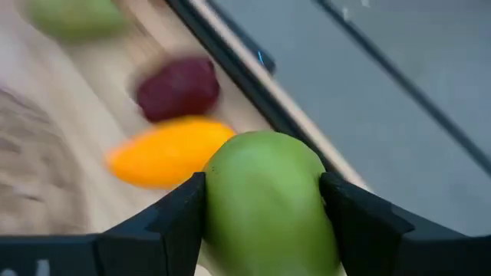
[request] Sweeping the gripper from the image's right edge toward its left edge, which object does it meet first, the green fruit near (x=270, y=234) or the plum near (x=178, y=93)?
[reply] the green fruit
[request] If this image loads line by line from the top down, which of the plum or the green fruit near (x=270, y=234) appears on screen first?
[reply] the plum
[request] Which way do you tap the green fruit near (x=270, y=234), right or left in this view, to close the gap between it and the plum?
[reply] left
